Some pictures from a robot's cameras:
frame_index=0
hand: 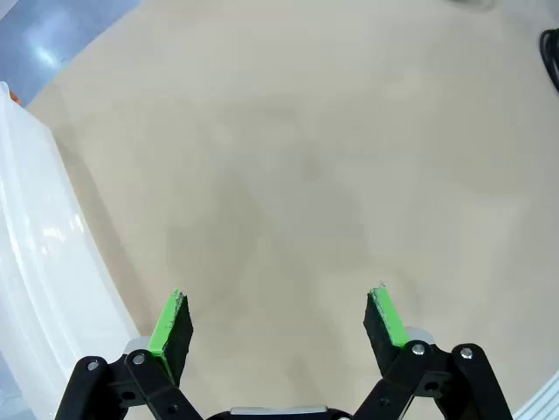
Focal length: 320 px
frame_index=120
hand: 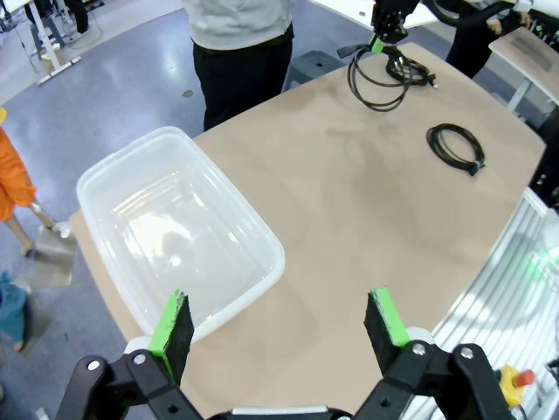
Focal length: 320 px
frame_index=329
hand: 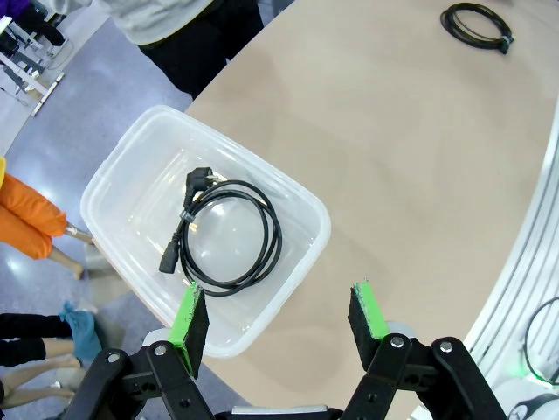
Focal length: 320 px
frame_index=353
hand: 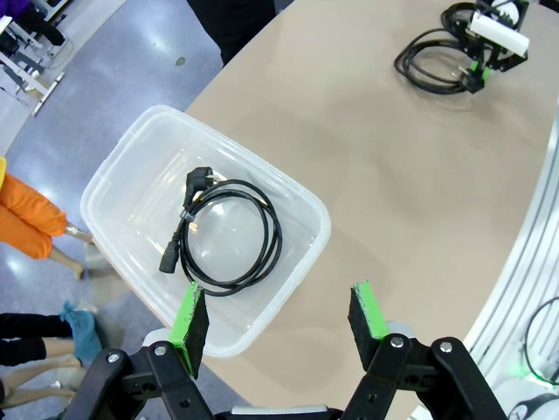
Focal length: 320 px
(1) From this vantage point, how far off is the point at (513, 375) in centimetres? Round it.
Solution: 41 cm
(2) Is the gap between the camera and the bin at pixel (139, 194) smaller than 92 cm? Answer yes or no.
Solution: yes
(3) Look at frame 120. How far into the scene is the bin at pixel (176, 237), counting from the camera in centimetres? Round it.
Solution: 53 cm
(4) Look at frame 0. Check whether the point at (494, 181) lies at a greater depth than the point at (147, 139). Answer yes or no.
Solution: no
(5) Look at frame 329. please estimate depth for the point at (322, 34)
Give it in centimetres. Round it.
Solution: 55 cm
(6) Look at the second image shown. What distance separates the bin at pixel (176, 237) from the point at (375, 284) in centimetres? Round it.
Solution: 35 cm
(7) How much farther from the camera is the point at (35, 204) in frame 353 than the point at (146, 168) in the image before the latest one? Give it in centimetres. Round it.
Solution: 66 cm
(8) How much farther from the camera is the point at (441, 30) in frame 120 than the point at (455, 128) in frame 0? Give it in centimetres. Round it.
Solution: 262 cm
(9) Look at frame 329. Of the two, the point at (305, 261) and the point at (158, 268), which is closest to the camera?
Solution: the point at (305, 261)
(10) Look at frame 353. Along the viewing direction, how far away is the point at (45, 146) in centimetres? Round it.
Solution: 204 cm
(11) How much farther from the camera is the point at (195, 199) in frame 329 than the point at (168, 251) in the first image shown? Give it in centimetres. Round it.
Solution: 22 cm
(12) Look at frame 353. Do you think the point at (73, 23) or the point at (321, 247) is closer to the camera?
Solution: the point at (321, 247)
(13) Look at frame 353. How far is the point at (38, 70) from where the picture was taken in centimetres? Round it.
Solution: 233 cm
